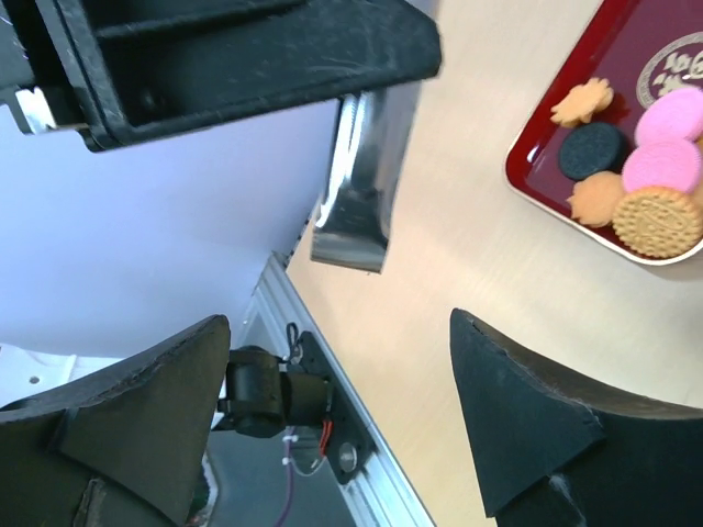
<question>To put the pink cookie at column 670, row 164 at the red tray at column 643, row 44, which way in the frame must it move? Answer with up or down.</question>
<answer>Up</answer>
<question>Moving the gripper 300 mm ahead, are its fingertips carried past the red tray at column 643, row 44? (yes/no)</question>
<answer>Yes</answer>
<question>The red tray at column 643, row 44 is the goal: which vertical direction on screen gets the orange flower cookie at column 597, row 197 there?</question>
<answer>Up</answer>
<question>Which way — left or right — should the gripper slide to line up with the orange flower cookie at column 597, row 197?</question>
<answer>Right</answer>
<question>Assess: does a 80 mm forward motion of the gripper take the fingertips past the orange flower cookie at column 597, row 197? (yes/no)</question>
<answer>No</answer>
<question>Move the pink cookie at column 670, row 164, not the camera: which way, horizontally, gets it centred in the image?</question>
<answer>Left</answer>
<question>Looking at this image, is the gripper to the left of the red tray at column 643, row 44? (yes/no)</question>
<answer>Yes</answer>
